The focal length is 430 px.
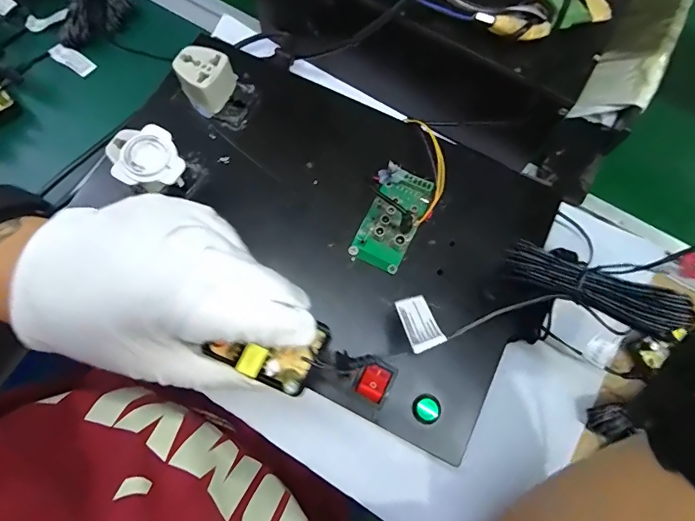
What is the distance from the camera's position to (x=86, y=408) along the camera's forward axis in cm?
27.5

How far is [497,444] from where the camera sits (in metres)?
0.331

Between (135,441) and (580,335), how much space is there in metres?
0.352

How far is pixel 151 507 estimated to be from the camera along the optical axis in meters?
0.242

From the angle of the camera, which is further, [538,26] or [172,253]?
[538,26]

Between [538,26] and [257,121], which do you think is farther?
[257,121]

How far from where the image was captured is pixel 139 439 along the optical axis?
0.271 m

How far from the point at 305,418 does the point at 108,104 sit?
0.382 meters

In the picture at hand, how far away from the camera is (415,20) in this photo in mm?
340

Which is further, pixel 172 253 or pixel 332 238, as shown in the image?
pixel 332 238

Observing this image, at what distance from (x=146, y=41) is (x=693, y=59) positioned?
1.901 ft

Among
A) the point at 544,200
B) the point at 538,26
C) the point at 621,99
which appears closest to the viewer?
the point at 538,26

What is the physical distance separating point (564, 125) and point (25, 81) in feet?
1.760

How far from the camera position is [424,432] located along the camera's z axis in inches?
11.64

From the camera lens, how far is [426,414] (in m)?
0.291

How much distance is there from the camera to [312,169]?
1.164 feet

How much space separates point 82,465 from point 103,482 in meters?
0.015

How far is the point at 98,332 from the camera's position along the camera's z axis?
0.182 m

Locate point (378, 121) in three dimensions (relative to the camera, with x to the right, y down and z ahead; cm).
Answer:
(2.6, -11.5, 35.9)

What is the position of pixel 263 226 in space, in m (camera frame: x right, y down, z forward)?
(-0.065, -0.026, 0.330)

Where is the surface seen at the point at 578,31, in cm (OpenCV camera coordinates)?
(17.5, -17.5, 32.8)

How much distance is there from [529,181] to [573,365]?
0.520ft

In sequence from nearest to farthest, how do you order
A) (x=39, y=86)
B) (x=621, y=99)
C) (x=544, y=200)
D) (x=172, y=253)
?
(x=172, y=253) → (x=544, y=200) → (x=621, y=99) → (x=39, y=86)
